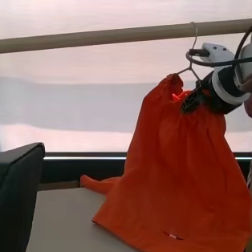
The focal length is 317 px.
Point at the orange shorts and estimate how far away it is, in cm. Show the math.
Position in the image: (183, 177)
Edges: (130, 144), (247, 237)
Size in the image = √((247 - 130)² + (237 - 144)²) = 149 px
Actual size ≈ 25.9 cm
Depth = focal length × actual size / size in the image = 317 × 25.9 / 149 = 55.1 cm
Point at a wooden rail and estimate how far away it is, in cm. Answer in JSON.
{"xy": [62, 39], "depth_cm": 59.6}
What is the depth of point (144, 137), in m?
0.593
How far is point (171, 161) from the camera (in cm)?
57.1
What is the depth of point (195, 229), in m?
0.510
